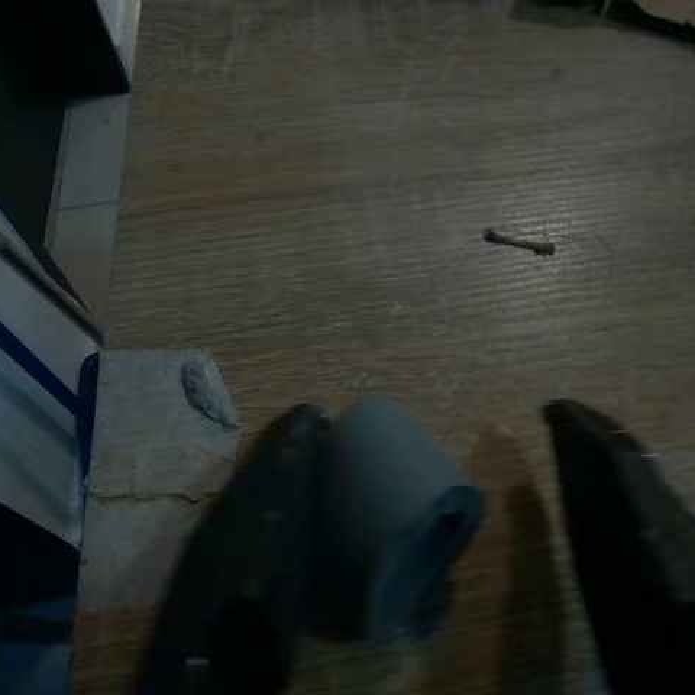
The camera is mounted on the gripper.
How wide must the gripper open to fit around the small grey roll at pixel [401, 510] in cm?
2.3

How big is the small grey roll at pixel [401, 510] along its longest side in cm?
3.6

